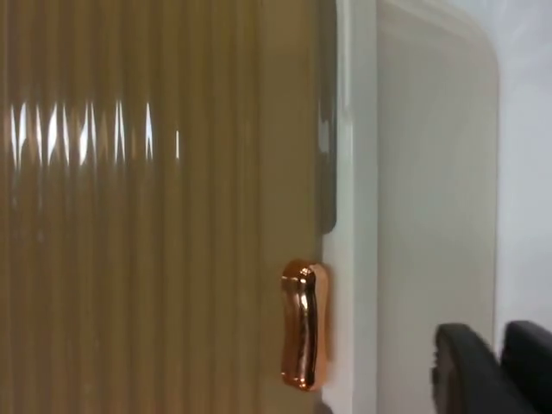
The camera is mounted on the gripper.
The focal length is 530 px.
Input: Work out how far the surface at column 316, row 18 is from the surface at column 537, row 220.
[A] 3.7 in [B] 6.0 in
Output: B
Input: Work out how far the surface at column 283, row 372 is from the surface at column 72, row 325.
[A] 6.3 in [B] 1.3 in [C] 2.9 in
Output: C
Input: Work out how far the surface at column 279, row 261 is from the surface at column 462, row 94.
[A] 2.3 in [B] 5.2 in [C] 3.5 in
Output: B
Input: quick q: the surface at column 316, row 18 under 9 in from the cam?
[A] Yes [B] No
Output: A
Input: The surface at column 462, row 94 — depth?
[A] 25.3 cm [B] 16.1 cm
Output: A
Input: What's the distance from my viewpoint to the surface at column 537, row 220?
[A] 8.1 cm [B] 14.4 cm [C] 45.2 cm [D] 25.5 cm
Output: D
